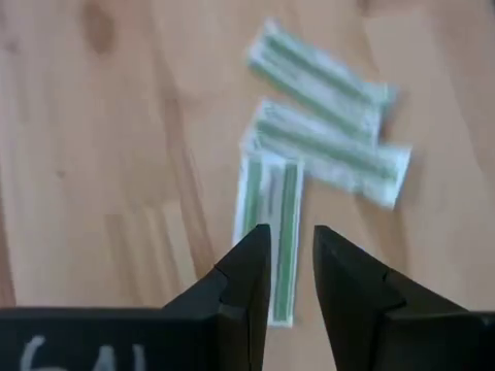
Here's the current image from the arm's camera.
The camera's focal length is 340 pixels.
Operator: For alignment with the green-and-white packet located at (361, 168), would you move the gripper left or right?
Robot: Right.
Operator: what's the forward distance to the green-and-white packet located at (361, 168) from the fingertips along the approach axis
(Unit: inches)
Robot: 3.6 in.
